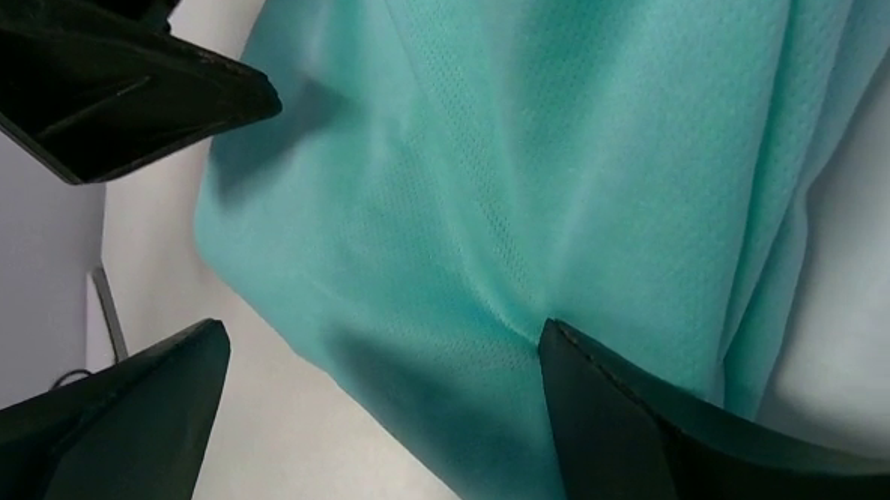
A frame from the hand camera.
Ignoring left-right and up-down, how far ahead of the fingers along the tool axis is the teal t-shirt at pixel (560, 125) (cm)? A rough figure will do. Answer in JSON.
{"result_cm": 3}
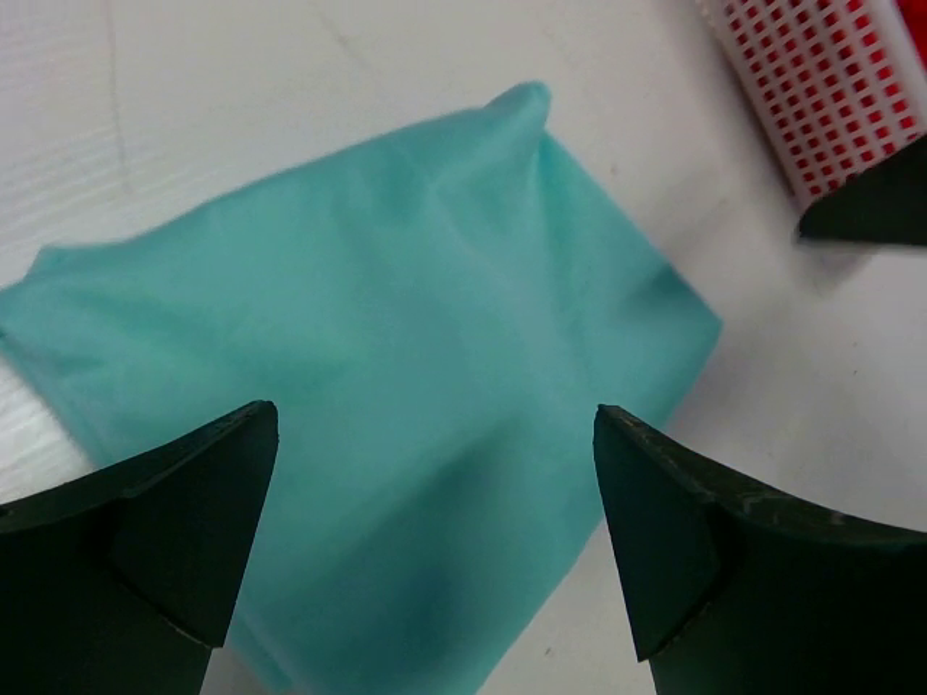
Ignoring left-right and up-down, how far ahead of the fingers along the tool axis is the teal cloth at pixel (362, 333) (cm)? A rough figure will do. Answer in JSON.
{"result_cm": 7}
